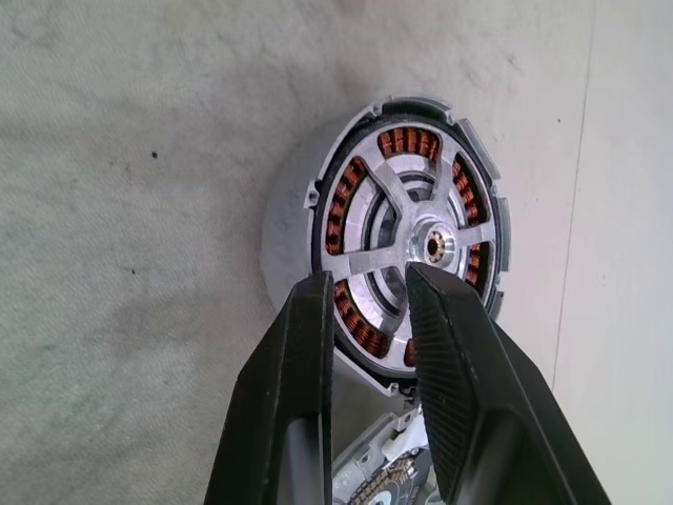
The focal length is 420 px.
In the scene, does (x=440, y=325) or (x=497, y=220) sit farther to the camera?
(x=497, y=220)

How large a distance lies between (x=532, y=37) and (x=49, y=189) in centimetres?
25.6

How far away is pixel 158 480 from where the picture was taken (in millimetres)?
115

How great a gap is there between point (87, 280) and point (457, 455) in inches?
3.67

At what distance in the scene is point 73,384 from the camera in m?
0.101

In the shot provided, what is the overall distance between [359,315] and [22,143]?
0.095 metres

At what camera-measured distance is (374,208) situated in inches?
4.86

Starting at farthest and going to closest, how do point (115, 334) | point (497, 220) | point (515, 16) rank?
point (515, 16) > point (497, 220) > point (115, 334)

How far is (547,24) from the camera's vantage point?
0.815ft

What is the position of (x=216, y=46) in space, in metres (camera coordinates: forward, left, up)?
(0.121, 0.034, 0.061)

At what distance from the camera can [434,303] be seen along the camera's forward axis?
0.078 meters

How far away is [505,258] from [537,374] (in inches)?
4.03

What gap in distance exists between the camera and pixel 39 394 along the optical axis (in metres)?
0.097

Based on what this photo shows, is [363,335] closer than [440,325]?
No

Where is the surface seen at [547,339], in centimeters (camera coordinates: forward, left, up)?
(26.0, -13.7, -5.6)

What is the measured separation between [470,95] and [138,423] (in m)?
0.196

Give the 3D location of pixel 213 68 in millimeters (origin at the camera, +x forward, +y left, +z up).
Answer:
(121, 35, 54)

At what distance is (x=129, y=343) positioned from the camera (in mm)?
109

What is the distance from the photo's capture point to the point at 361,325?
0.402ft

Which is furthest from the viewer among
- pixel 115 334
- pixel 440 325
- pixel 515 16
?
pixel 515 16

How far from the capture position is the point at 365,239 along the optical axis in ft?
0.402

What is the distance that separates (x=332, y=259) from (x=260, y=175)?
39mm

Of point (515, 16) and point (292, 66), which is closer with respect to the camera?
point (292, 66)
